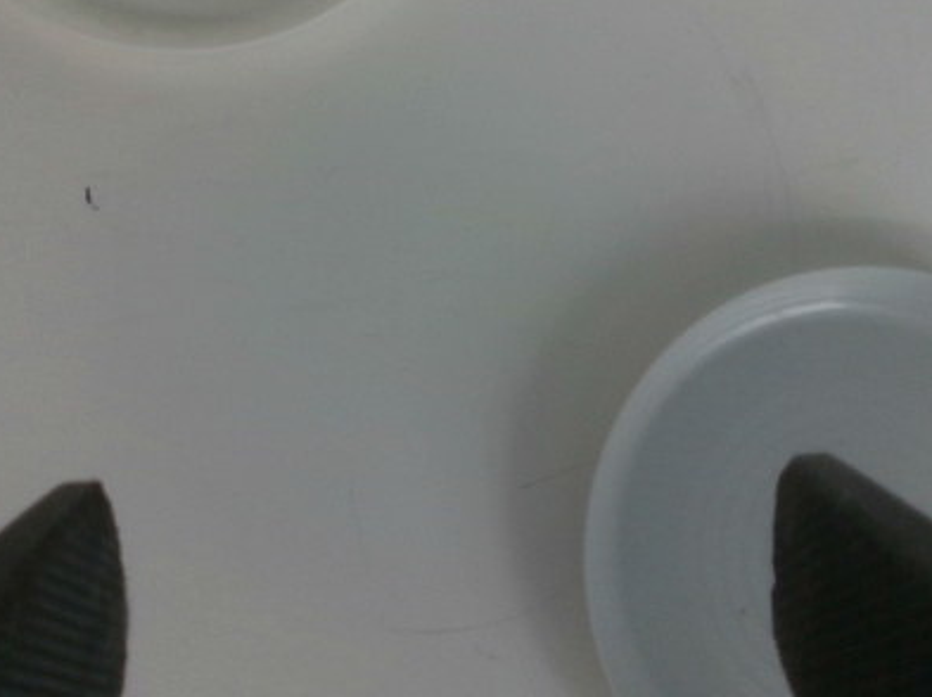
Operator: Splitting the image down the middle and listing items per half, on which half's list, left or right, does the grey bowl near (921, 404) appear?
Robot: right
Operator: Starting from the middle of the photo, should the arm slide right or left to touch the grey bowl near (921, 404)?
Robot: right
